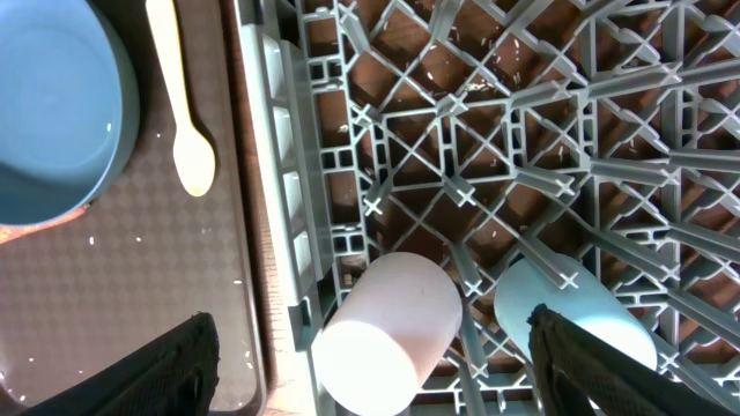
Measured in 3D, the distance from the spot at column 237, row 65 to the spot at column 690, row 208 is thirty-six centimetres.
Straight-line distance, the spot at column 349, row 44 to the spot at column 523, row 217: nineteen centimetres.
In camera coordinates, the spot at column 237, row 65 has a depth of thirty centimetres.
The range from the camera to the spot at column 690, row 208 is twenty-seven centimetres.
The camera's distance to the spot at column 259, row 43 comes out to twenty centimetres.
The photo places the spot at column 192, row 113 at a depth of thirty-one centimetres.
From the viewpoint of this photo, the spot at column 349, row 44 is twenty-eight centimetres away.
